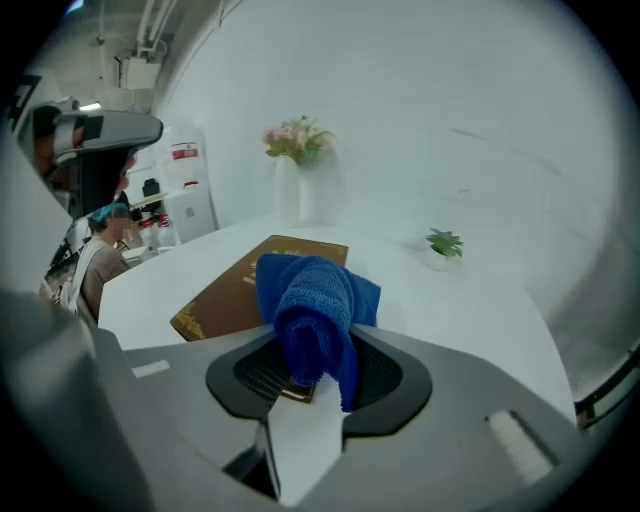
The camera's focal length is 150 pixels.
**Question:** distance camera the spot at (x=313, y=148)
I need it in inches. Roughly is fine. Leave out the unit.
**Answer:** 14

**Question:** Could you work out the distance between the book @ (x=235, y=290) and the cloth @ (x=311, y=311) in inches? Roughly is fine. Leave out the unit.
**Answer:** 5

**Question:** What distance is there between the spot at (x=436, y=236) and the spot at (x=390, y=167) in inches? Roughly is fine. Leave out the unit.
**Answer:** 8

